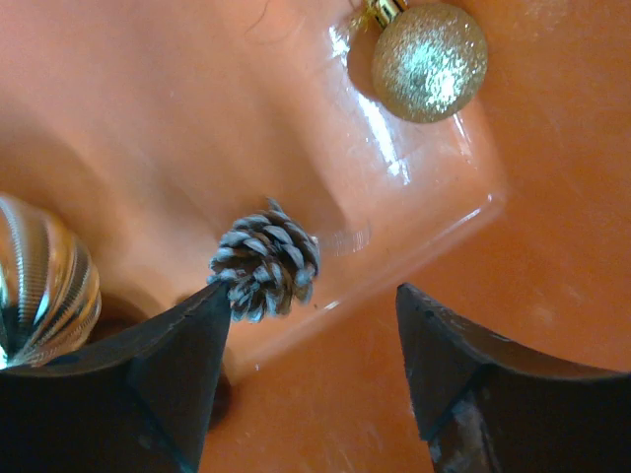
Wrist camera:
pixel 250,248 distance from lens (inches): 6
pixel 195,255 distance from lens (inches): 7
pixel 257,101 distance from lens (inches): 6
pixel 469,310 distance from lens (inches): 7
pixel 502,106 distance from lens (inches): 6
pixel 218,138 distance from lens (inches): 6
